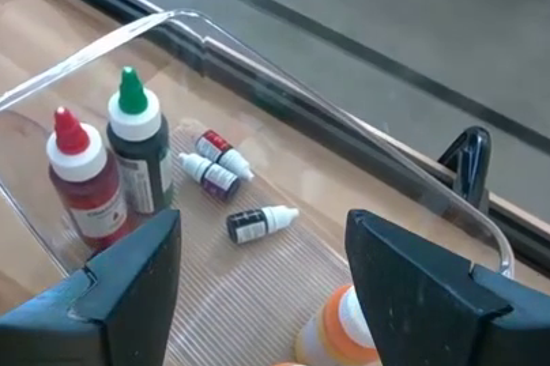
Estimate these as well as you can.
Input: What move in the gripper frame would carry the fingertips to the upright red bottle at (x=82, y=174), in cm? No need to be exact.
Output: Left 9 centimeters, then down 3 centimeters, then forward 11 centimeters
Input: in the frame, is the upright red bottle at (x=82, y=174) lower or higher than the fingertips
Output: Higher
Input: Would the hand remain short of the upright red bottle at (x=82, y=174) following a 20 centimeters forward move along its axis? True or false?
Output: False
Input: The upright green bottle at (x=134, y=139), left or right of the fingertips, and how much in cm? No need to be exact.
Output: Left 6 centimeters
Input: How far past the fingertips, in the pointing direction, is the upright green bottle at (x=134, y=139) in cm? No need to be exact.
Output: 13 centimeters
